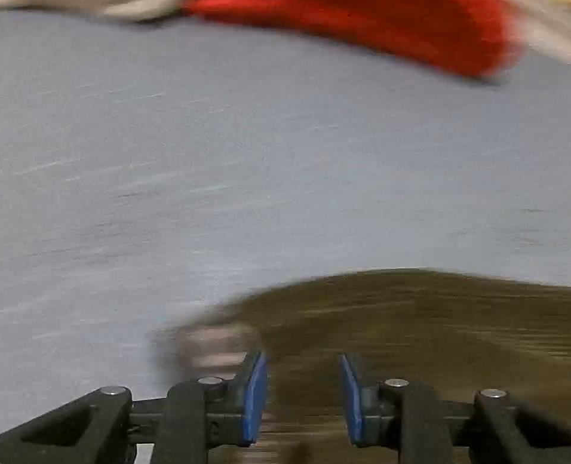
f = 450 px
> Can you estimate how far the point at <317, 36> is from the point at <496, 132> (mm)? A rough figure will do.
About 358 millimetres.
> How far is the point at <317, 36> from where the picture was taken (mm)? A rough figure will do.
About 748 millimetres.
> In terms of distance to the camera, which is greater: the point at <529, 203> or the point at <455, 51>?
The point at <455, 51>.
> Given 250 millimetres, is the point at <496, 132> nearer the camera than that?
No.
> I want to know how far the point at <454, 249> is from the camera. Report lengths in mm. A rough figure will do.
About 406 millimetres.
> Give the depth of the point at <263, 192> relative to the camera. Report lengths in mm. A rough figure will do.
About 416 millimetres.
